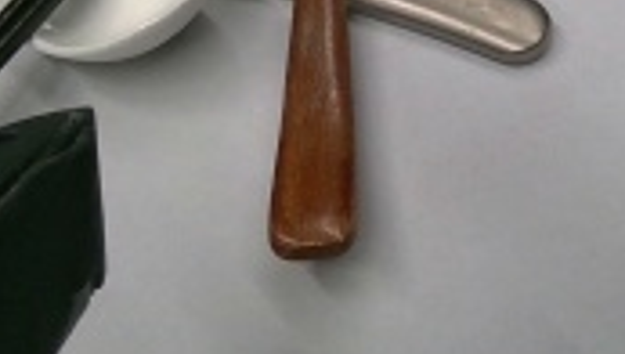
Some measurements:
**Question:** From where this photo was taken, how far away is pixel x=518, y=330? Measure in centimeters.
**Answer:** Approximately 14 centimeters.

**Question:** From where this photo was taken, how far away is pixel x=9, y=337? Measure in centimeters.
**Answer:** Approximately 7 centimeters.

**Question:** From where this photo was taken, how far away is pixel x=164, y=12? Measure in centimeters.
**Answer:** Approximately 18 centimeters.

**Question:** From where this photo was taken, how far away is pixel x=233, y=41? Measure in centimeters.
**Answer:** Approximately 19 centimeters.

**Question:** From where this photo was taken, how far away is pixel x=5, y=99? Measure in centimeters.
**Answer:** Approximately 19 centimeters.

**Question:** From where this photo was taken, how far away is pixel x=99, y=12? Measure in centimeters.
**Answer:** Approximately 19 centimeters.

